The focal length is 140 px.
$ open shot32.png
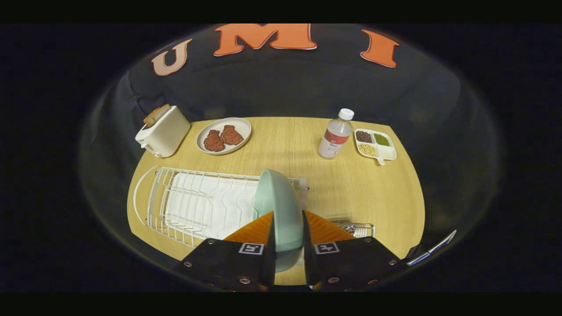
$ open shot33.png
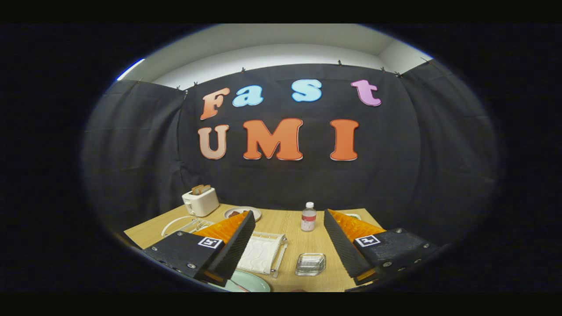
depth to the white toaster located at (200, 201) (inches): 22.7
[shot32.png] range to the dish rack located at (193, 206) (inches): 13.3
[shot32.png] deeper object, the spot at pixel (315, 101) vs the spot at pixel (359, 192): spot at pixel (315, 101)
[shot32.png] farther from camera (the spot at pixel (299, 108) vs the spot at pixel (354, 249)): spot at pixel (299, 108)
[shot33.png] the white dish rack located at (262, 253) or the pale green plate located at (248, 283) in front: pale green plate
